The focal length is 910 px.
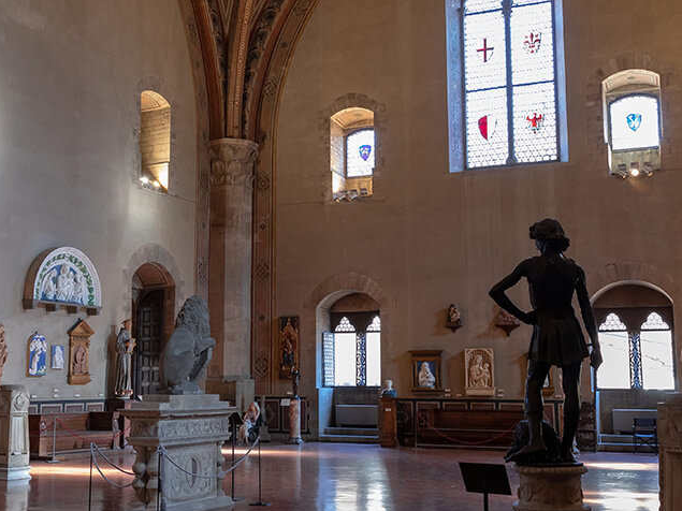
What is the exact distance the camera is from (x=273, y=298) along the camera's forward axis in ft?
71.7

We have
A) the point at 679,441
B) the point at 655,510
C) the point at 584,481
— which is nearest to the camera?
the point at 679,441

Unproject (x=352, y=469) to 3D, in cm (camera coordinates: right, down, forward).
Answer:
(17, 338, 1439)

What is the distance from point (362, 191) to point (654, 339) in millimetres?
7263

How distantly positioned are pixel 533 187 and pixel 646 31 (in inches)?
155

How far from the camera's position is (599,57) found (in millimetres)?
19984

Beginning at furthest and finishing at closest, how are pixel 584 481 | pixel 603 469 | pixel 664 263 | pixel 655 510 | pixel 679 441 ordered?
pixel 664 263 → pixel 603 469 → pixel 584 481 → pixel 655 510 → pixel 679 441

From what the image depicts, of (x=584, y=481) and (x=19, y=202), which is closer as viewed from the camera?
(x=584, y=481)

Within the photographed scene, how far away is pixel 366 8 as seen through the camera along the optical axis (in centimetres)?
2188

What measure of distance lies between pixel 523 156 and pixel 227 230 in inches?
272

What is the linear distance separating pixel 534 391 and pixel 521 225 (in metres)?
15.6

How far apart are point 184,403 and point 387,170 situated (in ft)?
41.4

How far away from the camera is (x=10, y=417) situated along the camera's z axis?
1212cm

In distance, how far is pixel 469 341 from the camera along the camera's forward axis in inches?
793

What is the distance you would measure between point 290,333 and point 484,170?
5837 millimetres

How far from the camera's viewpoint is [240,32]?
21378 millimetres

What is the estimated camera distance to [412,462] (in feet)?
52.1

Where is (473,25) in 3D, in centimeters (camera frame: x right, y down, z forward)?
(303, -535, 2148)

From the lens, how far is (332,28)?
22102 millimetres

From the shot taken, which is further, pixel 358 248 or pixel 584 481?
pixel 358 248

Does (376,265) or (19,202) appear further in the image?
(376,265)

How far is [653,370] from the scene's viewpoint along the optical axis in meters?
20.5

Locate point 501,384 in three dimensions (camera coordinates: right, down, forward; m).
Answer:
(3.38, 2.76, 19.76)
